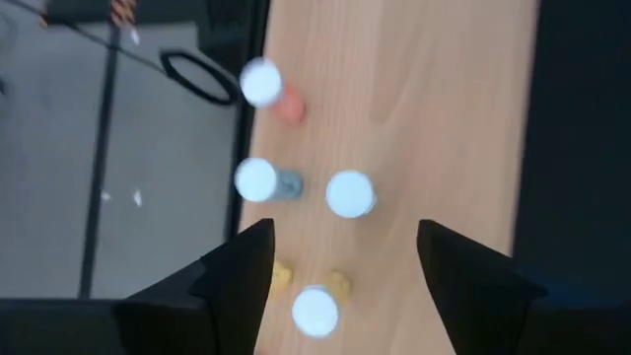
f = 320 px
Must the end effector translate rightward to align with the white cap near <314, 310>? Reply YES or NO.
NO
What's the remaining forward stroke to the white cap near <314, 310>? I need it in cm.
Still 4.8 cm.
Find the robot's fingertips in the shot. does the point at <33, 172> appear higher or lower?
The point at <33, 172> is higher in the shot.
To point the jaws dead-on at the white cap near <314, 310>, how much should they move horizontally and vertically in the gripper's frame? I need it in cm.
Go 1.3 cm to the left and 7.5 cm down.
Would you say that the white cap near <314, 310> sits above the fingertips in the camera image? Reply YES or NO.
NO.
